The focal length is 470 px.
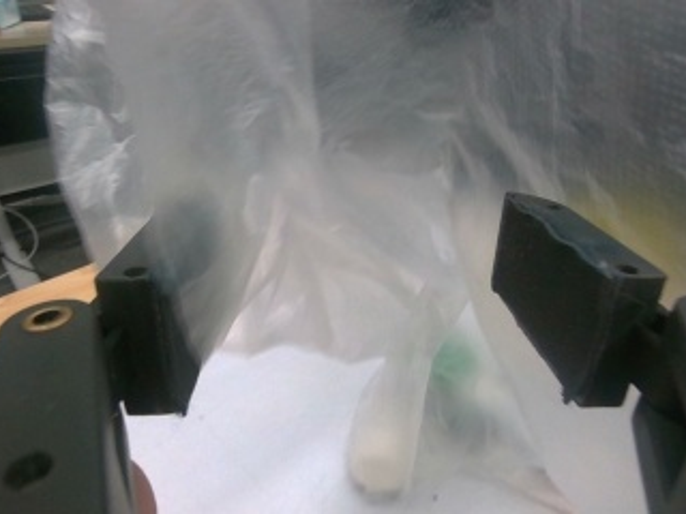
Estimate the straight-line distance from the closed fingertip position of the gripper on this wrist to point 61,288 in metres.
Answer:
0.418

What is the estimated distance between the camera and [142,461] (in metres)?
0.281

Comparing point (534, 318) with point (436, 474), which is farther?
point (436, 474)

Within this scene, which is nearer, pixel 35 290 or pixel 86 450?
pixel 86 450

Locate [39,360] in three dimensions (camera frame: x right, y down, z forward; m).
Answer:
(-0.042, 0.014, 0.064)

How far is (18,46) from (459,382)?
108.7 centimetres

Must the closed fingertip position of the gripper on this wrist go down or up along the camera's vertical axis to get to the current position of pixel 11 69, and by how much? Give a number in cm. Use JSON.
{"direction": "up", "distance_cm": 34.5}

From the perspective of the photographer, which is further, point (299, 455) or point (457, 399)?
point (457, 399)

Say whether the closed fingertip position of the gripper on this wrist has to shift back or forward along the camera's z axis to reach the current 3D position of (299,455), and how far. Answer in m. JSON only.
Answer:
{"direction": "forward", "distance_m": 0.179}

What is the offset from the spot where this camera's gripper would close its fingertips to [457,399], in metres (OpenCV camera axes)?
(0.075, 0.102, 0.212)

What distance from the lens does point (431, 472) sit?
0.282 m

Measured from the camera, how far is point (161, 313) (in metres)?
0.081

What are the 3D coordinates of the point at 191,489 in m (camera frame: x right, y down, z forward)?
(-0.088, 0.135, 0.268)

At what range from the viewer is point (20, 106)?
1.392 m

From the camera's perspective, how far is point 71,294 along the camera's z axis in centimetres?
41.7

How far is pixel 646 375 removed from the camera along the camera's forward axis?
78mm

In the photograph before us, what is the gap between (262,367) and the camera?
0.342 m

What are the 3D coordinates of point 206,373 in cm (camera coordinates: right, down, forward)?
(-9.9, 8.5, 33.8)

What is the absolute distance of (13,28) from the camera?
1023 millimetres

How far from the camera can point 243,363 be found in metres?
0.347

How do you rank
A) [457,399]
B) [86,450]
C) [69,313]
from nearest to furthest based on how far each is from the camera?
[86,450]
[69,313]
[457,399]

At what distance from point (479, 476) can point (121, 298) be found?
0.264 metres

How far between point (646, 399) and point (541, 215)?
41 mm

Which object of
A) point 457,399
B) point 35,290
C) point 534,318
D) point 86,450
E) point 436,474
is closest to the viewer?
point 86,450

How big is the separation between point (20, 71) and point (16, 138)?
675 mm

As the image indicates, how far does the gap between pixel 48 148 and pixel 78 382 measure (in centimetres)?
173.8

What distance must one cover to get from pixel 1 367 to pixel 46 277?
1670 mm
